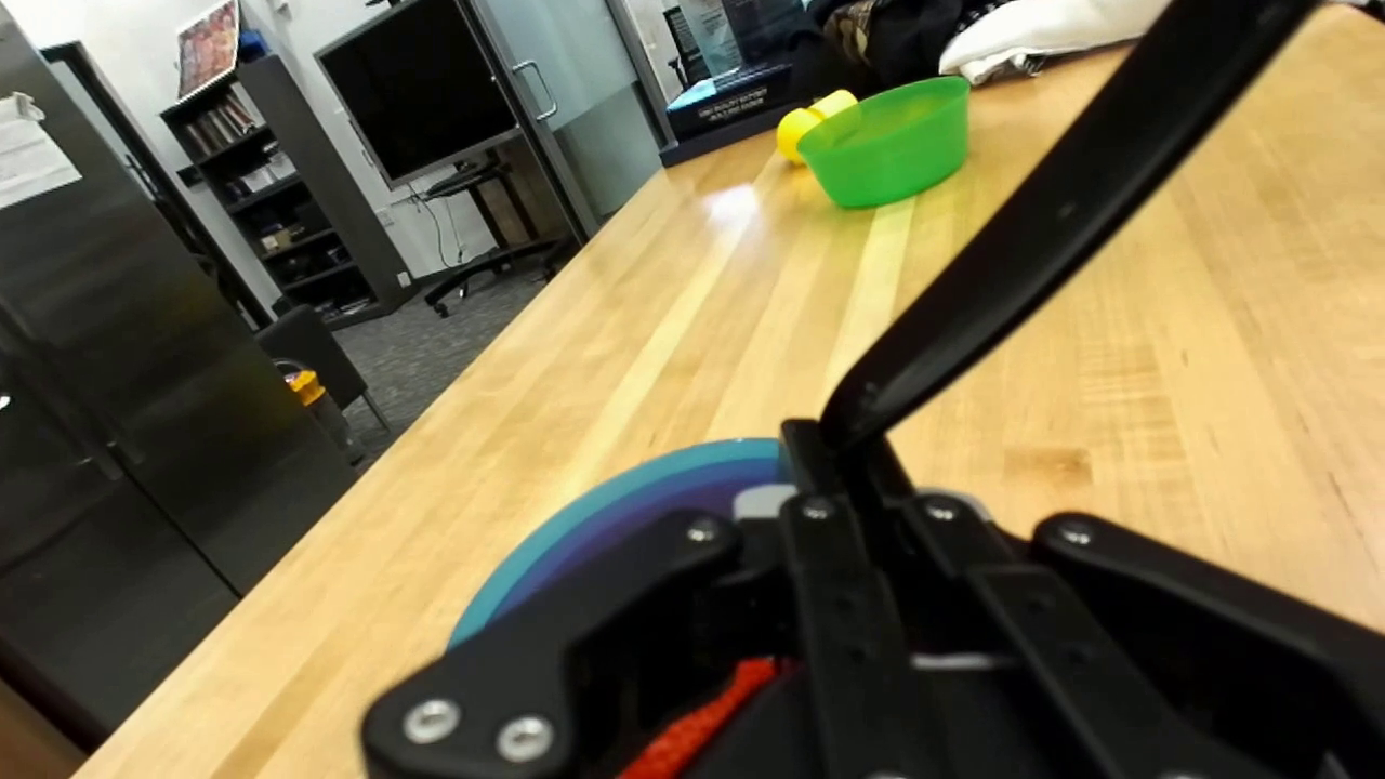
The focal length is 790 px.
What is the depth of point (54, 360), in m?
1.944
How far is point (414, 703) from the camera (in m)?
0.084
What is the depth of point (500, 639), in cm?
9.4
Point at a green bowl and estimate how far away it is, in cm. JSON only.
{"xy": [887, 147], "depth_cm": 50.5}
